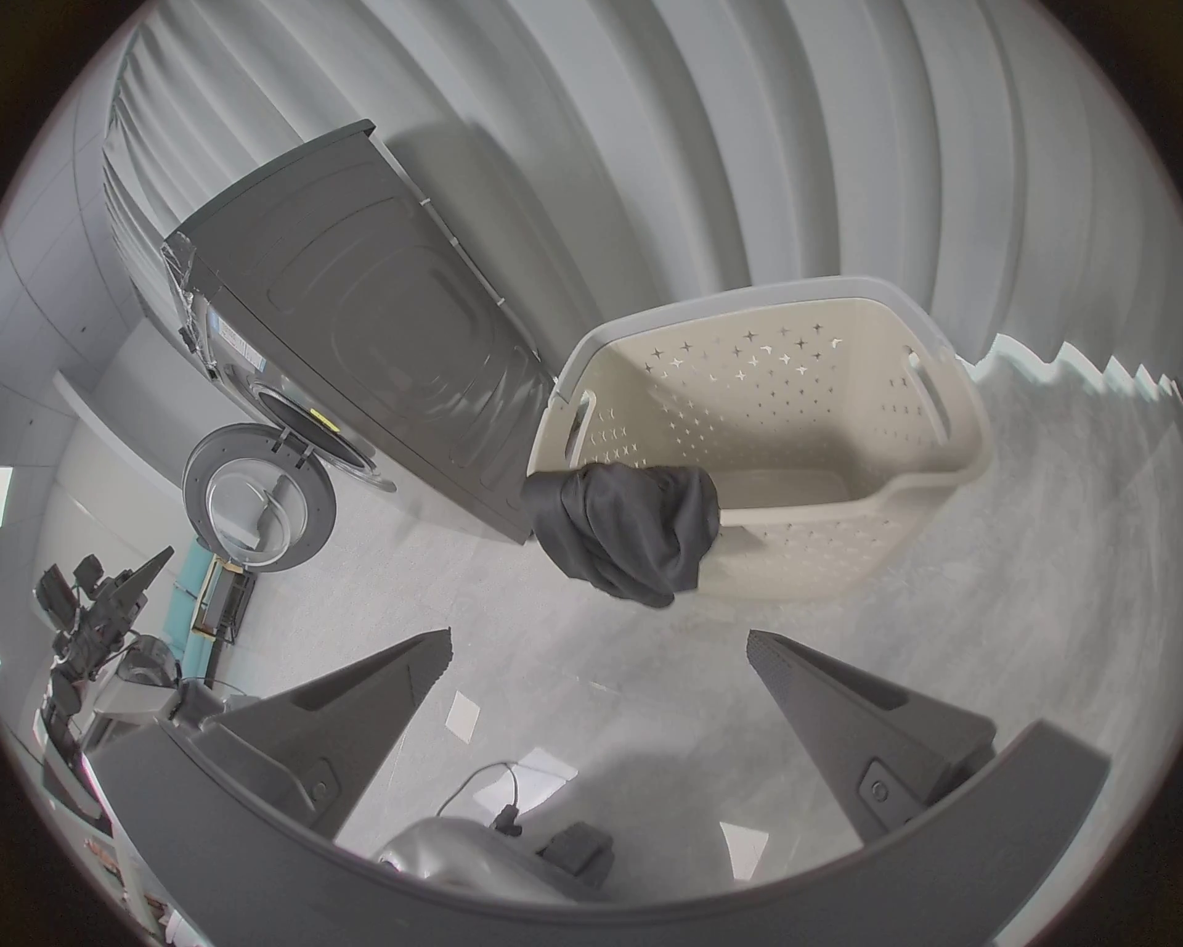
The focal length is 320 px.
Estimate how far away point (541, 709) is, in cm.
50.1
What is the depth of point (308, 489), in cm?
70.0
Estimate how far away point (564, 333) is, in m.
0.80
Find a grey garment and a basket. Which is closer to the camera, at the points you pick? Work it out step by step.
Grey garment: pixel (630, 531), depth ~ 23.6 cm
Basket: pixel (832, 415), depth ~ 40.1 cm
Comparison: 23.6 < 40.1
Closer: grey garment
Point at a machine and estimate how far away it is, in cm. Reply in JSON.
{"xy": [330, 301], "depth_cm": 34.6}
